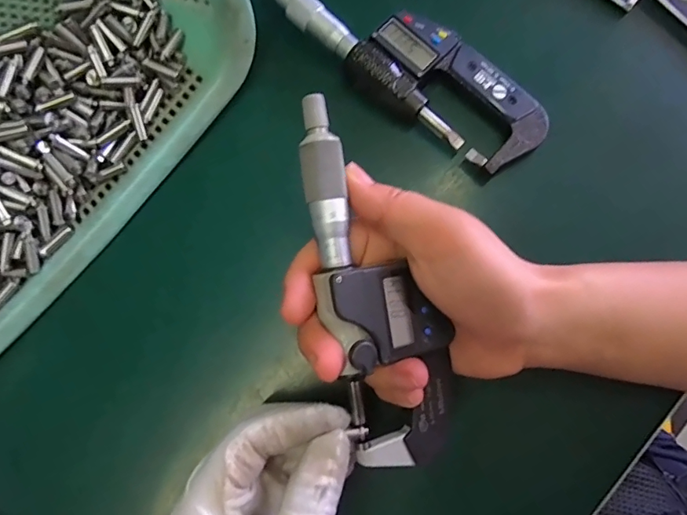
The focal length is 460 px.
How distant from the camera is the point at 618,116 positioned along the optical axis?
314mm

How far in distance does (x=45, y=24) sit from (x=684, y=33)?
360 mm

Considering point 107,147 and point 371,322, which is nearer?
point 371,322

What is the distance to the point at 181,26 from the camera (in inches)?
10.28

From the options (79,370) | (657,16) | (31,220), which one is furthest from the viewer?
(79,370)

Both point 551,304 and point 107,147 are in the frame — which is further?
point 107,147

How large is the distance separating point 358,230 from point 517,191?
0.22m

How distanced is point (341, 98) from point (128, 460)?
1.282ft

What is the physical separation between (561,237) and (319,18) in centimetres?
24.7

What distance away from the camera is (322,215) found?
0.19 meters

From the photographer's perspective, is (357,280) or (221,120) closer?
(357,280)

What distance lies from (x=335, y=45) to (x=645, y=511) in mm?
368

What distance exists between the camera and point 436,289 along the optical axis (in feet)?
0.61

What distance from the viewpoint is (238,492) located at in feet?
0.59

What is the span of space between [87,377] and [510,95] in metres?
0.42

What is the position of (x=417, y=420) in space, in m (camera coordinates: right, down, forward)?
(0.033, 0.073, 0.206)

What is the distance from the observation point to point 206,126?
267 millimetres

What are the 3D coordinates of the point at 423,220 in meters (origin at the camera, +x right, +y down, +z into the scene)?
(0.032, -0.015, 0.183)

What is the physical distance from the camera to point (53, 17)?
9.40 inches

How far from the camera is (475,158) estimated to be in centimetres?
25.6

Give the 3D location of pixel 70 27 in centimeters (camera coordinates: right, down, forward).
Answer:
(-14.5, -12.3, 24.3)

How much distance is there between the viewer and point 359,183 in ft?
0.64

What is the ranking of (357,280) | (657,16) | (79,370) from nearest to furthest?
(357,280)
(657,16)
(79,370)
